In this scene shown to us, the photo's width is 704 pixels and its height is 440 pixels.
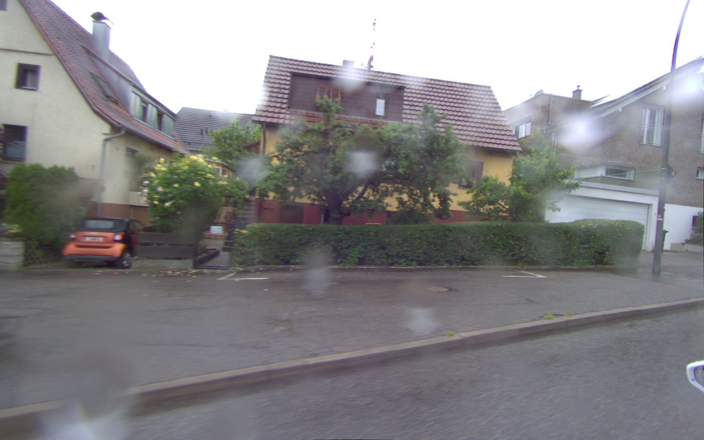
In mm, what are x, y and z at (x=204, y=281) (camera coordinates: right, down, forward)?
(-3040, 1149, 7298)

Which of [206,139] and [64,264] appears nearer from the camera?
[64,264]

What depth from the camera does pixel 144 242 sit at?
10.7 m

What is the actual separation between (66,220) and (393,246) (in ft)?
33.4

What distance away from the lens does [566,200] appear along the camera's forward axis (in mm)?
16229

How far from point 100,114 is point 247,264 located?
817 cm

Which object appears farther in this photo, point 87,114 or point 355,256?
point 87,114

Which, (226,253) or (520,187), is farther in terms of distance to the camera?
(226,253)

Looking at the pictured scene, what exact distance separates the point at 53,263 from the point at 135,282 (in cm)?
566

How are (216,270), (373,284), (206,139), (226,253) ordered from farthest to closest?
(206,139) > (226,253) > (373,284) > (216,270)

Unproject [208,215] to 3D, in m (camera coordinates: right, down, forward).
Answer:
(-4.83, -0.23, 11.90)

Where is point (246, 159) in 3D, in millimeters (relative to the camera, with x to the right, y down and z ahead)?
(-3097, -1744, 10354)

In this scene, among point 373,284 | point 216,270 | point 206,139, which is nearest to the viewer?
point 216,270

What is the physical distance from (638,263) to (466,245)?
5834 millimetres

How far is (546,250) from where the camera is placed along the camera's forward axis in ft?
36.8

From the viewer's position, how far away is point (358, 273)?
8.78 m

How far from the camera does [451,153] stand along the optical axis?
8.79m

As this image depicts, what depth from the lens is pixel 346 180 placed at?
10676mm

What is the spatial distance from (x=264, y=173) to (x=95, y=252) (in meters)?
5.61

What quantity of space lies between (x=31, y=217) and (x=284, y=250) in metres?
7.25

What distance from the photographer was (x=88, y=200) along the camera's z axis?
12.9 m

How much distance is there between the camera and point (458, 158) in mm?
9730

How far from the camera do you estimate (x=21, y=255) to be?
10.00 m
